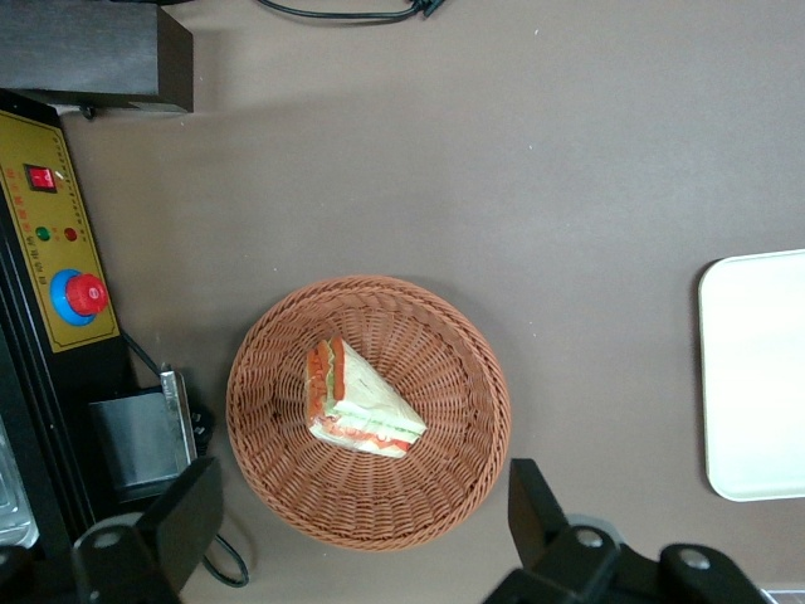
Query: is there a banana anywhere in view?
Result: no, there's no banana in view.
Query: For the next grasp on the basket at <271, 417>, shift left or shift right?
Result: Measured against the claw, the basket at <271, 417> lies left.
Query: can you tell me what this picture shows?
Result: a view down onto a grey surface with a triangular sandwich in a round wicker basket, a white tray to the right and a black machine with a yellow control panel to the left.
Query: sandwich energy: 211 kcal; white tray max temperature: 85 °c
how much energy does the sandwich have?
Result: 211 kcal
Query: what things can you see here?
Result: wicker basket, sandwich, white tray, machine with a yellow panel, black cables, gripper jaws
